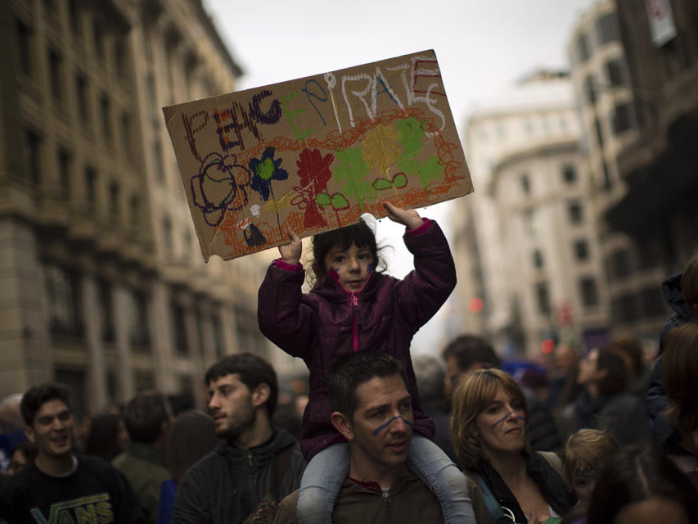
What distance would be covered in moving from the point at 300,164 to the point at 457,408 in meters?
1.49

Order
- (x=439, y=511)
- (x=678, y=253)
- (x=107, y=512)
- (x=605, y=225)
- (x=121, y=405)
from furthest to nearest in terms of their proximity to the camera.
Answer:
(x=605, y=225) → (x=678, y=253) → (x=121, y=405) → (x=107, y=512) → (x=439, y=511)

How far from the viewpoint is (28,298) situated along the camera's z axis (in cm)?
1925

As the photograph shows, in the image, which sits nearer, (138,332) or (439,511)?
(439,511)

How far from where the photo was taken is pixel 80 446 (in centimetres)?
835

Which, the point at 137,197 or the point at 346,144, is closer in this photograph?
the point at 346,144

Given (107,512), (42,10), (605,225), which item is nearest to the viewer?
(107,512)

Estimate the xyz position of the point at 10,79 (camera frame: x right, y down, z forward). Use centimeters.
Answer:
(-763, -410, 1935)

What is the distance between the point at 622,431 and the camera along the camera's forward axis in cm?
674

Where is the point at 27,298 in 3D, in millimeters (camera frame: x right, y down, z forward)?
(-7183, 813, 19183)

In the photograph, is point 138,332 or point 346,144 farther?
point 138,332

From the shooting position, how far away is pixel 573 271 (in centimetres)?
7433

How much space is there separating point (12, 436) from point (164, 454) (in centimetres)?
134

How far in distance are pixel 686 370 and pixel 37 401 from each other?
4.11 metres

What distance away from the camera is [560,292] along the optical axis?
74.3 m

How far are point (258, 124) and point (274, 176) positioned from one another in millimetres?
272

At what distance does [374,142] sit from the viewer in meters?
4.31

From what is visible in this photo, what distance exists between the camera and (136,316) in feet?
95.1

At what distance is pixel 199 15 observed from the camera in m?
49.1

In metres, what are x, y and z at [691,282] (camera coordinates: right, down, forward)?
(1.45, 0.09, 3.66)

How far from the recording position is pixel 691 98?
25.7 metres

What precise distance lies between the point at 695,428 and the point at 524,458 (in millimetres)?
1470

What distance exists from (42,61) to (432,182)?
20560 mm
